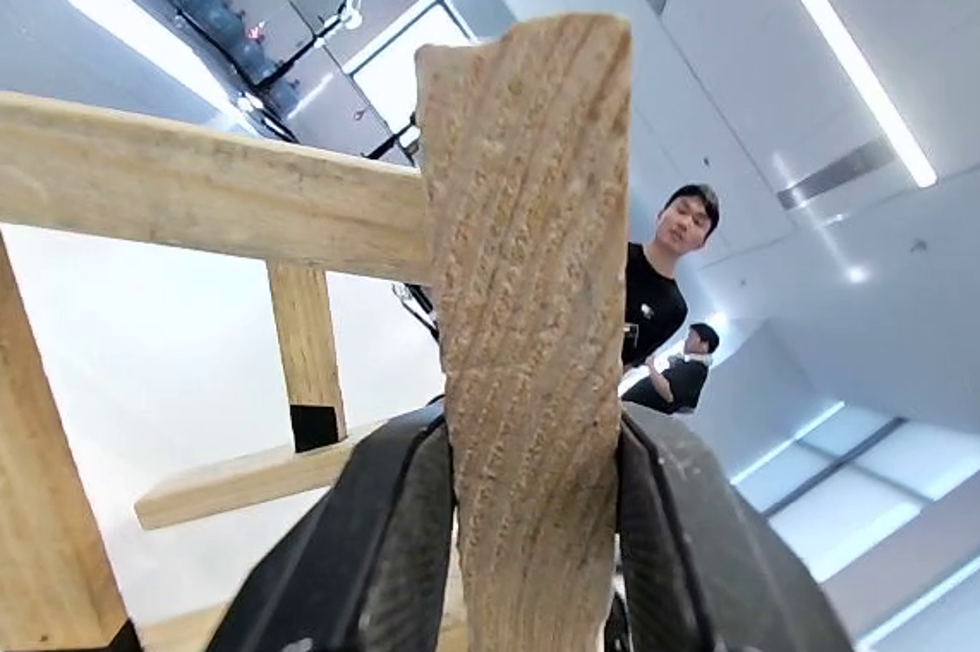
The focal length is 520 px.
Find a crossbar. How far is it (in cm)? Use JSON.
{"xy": [206, 187], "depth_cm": 10.0}
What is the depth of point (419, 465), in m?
0.07
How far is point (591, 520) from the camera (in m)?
0.09
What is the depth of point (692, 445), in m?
0.08
